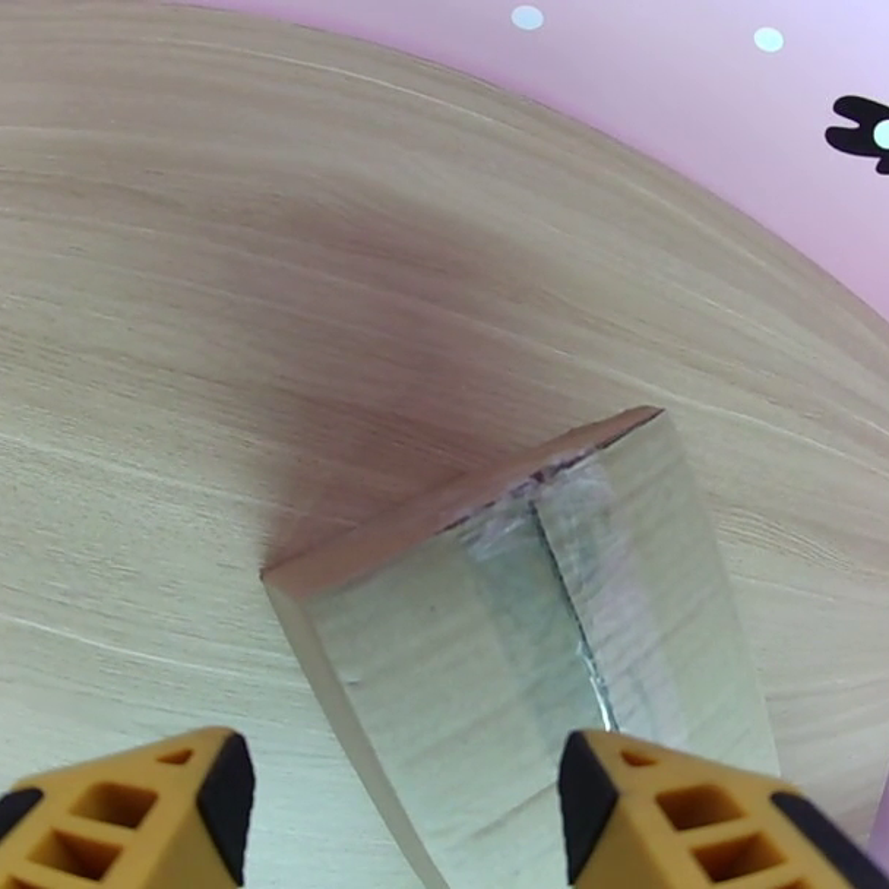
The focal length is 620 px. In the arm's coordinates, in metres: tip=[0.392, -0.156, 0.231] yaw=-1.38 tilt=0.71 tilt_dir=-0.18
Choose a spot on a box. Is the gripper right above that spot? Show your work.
Box: pixel (494, 644)
Spot straight below the gripper: (339, 690)
Offset right in the image ≈ 0.043 m
Offset up in the image ≈ 0.010 m
Image right, in the arm's axes = (cos(yaw), sin(yaw)) = (cos(-1.38), sin(-1.38)) = (0.190, -0.982)
Image up, in the arm's axes = (-sin(yaw), cos(yaw)) = (0.982, 0.190)
Move = offset right * image right + offset up * image up = 0.043 * (0.190, -0.982) + 0.010 * (0.982, 0.190) = (0.018, -0.040) m
Goal = tip + move = (0.392, -0.156) + (0.018, -0.040) = (0.410, -0.196) m
Distance to move = sqrt(0.018^2 + (-0.040)^2) = 0.044 m
Lined up (within 0.02 m)? 0.044 >= 0.02, so no
